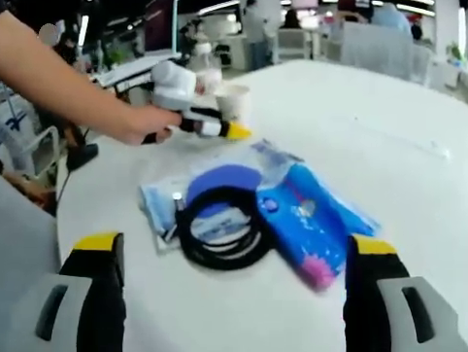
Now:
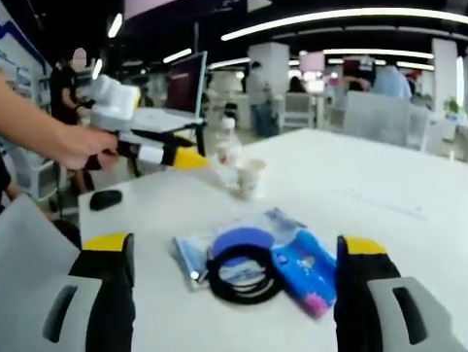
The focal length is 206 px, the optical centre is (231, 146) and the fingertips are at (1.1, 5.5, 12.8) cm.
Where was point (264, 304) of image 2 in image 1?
[249, 269]
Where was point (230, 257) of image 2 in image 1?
[206, 205]
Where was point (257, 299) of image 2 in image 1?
[240, 262]
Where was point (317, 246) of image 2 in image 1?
[316, 186]
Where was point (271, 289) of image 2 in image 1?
[258, 247]
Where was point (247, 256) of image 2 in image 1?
[227, 202]
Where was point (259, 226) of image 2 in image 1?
[244, 162]
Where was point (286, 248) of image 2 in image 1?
[277, 189]
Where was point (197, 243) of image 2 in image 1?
[168, 190]
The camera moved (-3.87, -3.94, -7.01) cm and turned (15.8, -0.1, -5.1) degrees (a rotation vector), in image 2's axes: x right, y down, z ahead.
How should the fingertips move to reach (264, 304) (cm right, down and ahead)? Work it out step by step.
Match in image 1: (249, 269)
Lens distortion: too large to triangulate
Depth ~ 20.9 cm
Right of the camera ~ 4.3 cm
Down from the camera ~ 20.7 cm
From the fingertips = (right, down, depth) - fingertips = (4.3, 20.7, 20.9) - (1.1, 5.5, 12.8) = (3.2, 15.2, 8.1) cm
Between the fingers? no
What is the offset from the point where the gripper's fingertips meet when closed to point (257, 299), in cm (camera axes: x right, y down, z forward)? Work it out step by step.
Match in image 1: (240, 262)
Lens distortion: too large to triangulate
Depth ~ 21.6 cm
Right of the camera ~ 3.4 cm
Down from the camera ~ 20.1 cm
From the fingertips = (right, down, depth) - fingertips = (3.4, 20.1, 21.6) - (1.1, 5.5, 12.8) = (2.3, 14.6, 8.8) cm
Between the fingers? no
